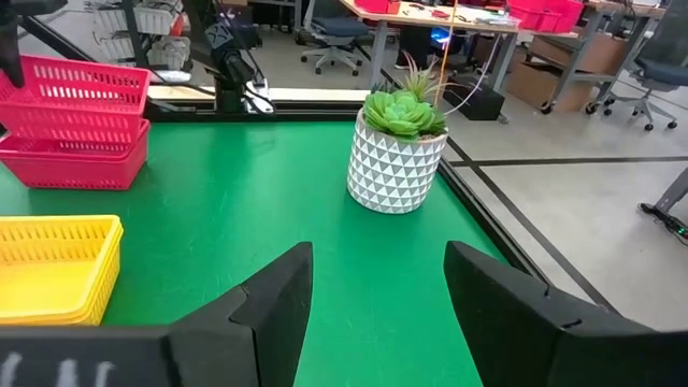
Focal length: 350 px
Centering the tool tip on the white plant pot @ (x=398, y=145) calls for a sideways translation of 5.6 centimetres right.
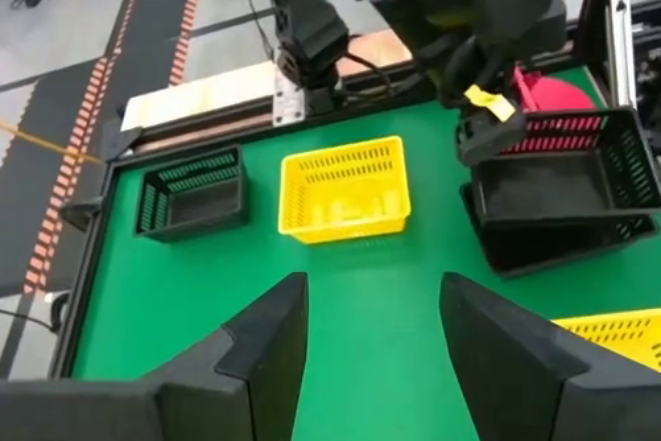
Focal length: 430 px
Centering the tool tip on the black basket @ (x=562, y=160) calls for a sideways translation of 23.6 centimetres right.
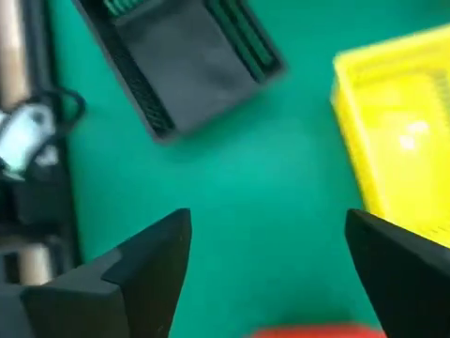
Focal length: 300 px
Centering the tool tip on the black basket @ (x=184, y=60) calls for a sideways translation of 6.0 centimetres left.
